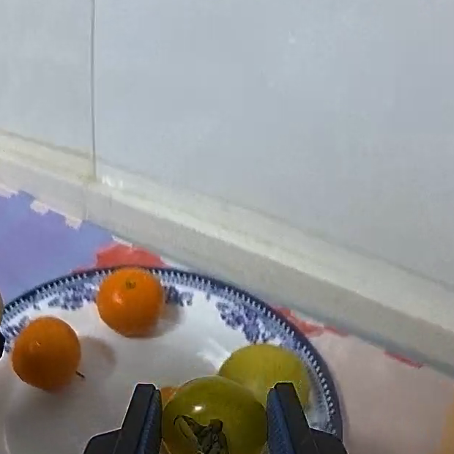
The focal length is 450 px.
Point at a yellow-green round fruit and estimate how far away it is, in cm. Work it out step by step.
Location: (266, 368)
Edges: (237, 350), (311, 401)
Apparent span = sqrt((311 - 237)^2 + (401 - 350)^2) = 90 px
Real span: about 4.5 cm
Distance from the camera = focal length * real span / apparent span = 450 * 4.5 / 90 = 22.5 cm
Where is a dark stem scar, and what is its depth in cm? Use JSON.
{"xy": [209, 441], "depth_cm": 11.0}
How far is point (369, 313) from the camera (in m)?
0.272
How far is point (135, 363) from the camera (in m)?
0.261
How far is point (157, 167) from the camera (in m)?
0.319
